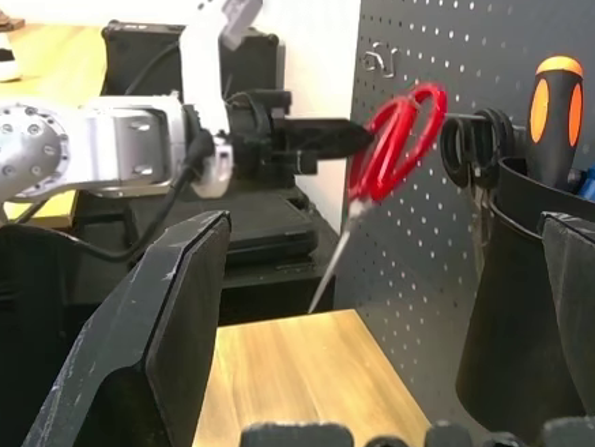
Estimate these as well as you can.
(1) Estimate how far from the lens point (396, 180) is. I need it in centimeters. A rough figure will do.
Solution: 35
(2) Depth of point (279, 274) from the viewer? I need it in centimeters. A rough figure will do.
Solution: 100
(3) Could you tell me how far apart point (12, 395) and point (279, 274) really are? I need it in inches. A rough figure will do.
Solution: 18
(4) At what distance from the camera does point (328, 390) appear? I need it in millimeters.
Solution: 559
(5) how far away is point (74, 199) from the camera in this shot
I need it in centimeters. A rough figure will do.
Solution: 65
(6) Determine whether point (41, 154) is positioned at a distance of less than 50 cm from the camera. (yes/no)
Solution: yes
